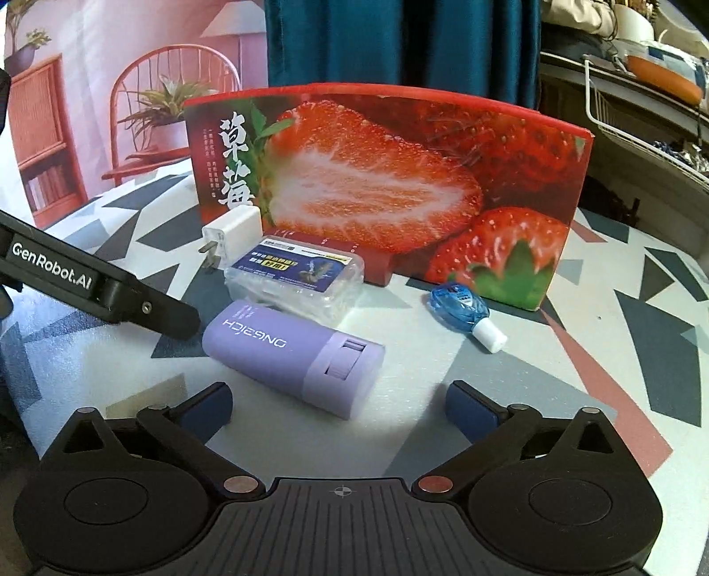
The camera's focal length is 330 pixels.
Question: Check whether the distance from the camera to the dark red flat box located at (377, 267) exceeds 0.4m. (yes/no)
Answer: No

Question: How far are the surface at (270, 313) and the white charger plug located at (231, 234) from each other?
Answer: 0.091m

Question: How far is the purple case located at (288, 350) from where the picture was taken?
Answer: 0.149m

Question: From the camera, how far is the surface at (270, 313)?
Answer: 0.171m

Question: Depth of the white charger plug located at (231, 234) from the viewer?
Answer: 0.228m

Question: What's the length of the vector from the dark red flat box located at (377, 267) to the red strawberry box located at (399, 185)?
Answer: 0.055m

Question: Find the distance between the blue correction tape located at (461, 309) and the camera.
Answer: 0.183m

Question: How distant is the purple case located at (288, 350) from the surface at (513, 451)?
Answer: 0.107m

